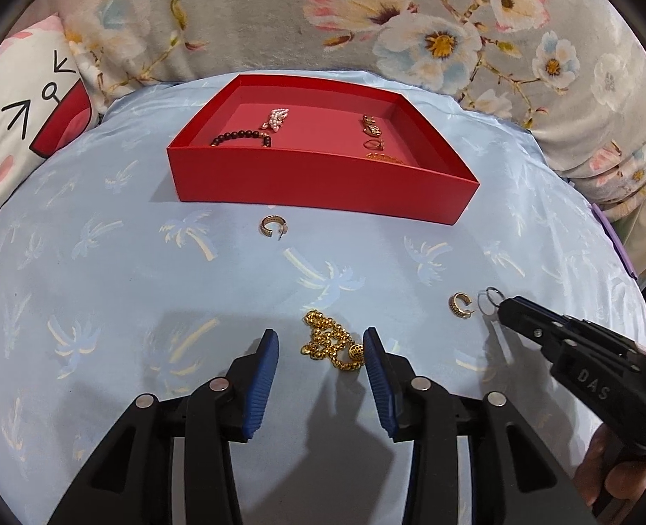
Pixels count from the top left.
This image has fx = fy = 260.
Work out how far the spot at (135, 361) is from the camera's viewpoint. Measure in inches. 4.1 inches
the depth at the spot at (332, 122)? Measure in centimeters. 31.1 centimeters
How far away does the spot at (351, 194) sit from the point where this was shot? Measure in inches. 7.4 inches
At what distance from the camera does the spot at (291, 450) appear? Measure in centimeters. 9.4 centimeters
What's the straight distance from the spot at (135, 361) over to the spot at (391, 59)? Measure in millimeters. 570 millimeters
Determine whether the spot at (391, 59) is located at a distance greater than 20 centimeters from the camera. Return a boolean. True
